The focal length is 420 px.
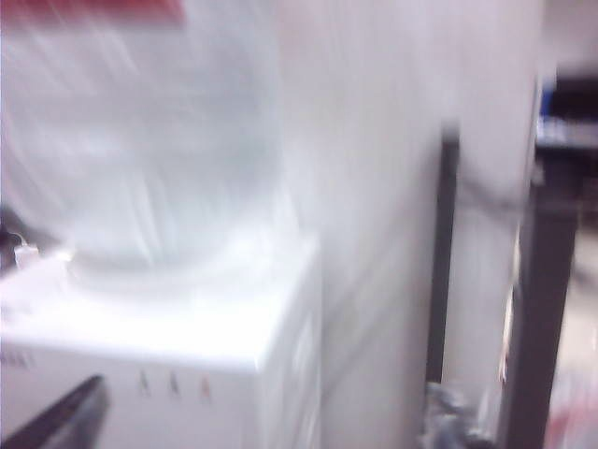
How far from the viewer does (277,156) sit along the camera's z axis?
1.158 feet

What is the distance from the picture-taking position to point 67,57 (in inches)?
11.13

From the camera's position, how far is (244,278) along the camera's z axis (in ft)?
1.355

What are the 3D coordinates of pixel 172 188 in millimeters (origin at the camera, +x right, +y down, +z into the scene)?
(-101, -27, 325)

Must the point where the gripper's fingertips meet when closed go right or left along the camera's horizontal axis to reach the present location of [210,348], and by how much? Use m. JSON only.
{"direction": "left", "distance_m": 0.060}

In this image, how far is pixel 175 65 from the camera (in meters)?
0.291

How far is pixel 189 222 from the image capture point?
34.7 cm

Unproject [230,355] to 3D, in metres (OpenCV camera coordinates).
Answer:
(-0.053, 0.095, 0.307)

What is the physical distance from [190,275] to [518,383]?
0.900ft

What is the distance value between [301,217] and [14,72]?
31.4cm

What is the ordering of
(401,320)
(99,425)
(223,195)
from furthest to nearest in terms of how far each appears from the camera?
1. (401,320)
2. (223,195)
3. (99,425)

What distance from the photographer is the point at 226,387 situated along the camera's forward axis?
0.303 m

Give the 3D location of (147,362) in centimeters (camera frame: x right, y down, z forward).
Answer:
(-11.5, 10.2, 31.2)

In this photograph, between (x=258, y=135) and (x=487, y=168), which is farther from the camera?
(x=487, y=168)

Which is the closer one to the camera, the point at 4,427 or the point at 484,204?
the point at 4,427

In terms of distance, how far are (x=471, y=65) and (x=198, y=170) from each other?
0.295 meters

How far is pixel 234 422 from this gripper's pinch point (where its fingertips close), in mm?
243

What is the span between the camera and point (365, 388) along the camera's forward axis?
0.612 meters

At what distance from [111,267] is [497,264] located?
42.6cm

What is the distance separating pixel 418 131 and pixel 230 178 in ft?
0.747

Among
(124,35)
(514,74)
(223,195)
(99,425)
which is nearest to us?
(99,425)

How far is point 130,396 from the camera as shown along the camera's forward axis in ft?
1.054

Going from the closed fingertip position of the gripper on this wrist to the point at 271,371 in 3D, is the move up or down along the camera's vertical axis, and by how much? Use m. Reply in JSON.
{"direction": "down", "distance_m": 0.076}

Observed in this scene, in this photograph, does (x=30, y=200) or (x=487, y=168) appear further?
(x=487, y=168)

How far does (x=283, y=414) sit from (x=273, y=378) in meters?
0.056

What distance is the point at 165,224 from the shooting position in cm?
34.2

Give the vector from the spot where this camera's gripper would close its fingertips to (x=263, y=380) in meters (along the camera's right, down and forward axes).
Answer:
(-0.020, 0.075, 0.209)
